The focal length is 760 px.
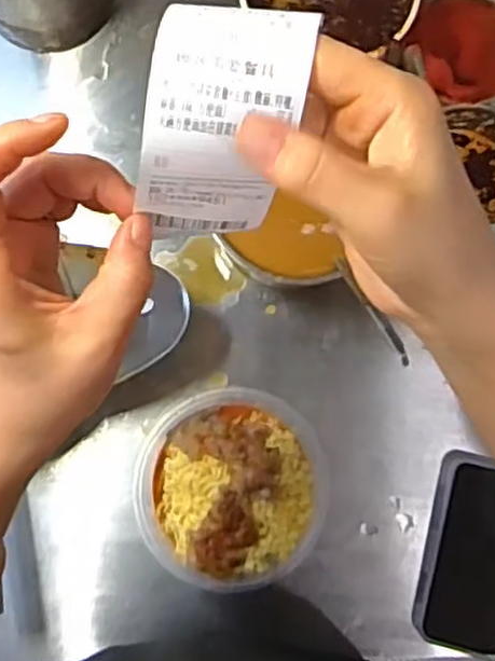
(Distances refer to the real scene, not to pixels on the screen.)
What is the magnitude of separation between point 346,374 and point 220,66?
1.685 feet

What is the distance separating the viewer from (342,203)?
24.9 centimetres

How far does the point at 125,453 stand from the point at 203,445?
14.8 centimetres

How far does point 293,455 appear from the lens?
2.165ft

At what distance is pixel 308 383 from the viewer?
75.7cm

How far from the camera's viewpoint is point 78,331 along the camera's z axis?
29.7 cm

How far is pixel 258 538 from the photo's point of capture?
0.638 meters

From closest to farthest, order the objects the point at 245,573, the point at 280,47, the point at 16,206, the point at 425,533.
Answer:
the point at 280,47 < the point at 16,206 < the point at 245,573 < the point at 425,533

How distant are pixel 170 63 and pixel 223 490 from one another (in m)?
0.432

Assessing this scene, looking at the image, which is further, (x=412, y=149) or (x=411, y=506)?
(x=411, y=506)

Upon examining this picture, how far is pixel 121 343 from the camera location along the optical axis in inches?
11.93

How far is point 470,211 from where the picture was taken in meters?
0.277

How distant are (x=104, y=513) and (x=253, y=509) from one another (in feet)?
0.664

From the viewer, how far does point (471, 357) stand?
0.310m

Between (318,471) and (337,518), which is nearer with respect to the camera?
(318,471)

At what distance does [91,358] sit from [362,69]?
0.151m

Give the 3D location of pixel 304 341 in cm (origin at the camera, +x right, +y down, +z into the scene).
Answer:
(5.7, 1.0, 76.1)

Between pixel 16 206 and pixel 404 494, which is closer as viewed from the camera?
pixel 16 206

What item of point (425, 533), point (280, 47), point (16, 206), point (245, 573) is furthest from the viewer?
point (425, 533)

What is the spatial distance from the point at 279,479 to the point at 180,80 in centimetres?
44.1

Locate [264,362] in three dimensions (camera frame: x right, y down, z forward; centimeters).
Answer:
(1.7, 3.2, 76.9)

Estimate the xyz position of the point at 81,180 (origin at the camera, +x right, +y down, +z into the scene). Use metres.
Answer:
(-0.067, -0.060, 0.300)

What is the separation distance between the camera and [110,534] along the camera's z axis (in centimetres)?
76.4
